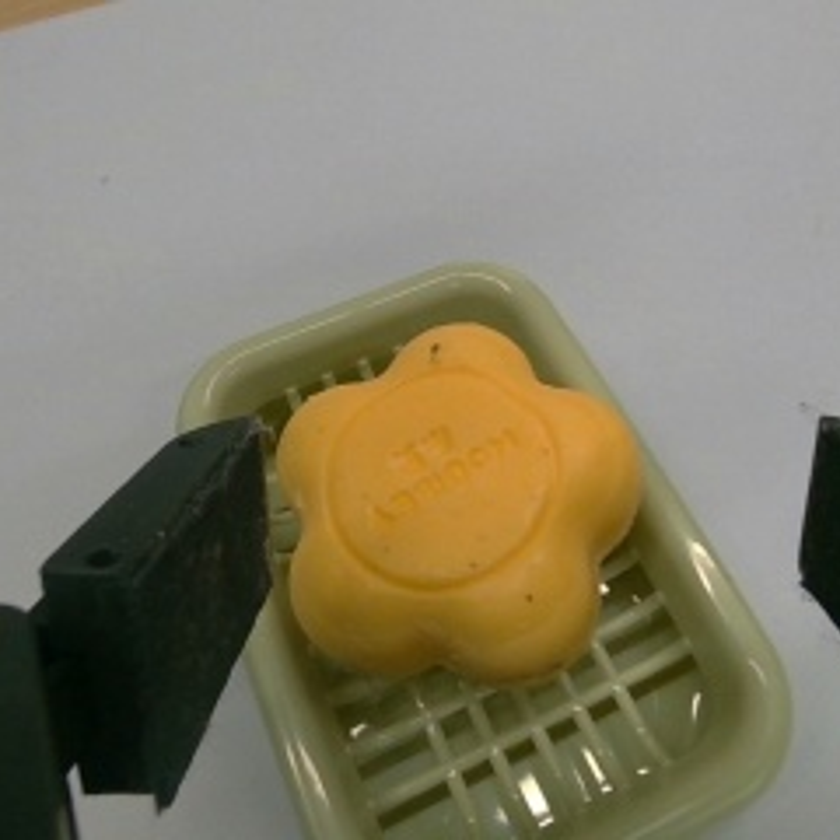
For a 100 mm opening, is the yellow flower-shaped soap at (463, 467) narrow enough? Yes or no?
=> yes
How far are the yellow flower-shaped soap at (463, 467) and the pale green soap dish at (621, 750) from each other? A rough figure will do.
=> The distance is about 63 mm.
